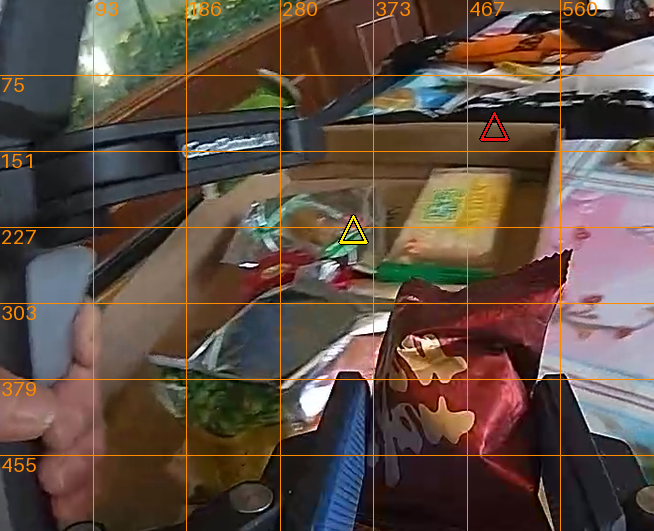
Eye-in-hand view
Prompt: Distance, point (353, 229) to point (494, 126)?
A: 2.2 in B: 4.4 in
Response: B

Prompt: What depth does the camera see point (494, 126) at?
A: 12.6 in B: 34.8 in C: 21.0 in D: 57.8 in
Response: A

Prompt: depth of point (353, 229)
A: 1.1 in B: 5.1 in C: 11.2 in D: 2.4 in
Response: C

